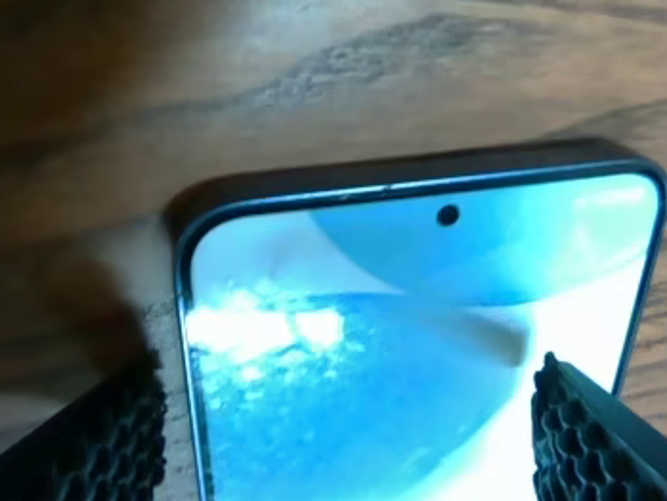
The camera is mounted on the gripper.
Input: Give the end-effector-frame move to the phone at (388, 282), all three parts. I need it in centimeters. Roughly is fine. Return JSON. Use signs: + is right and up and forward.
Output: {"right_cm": 1, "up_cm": 2, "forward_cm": 0}
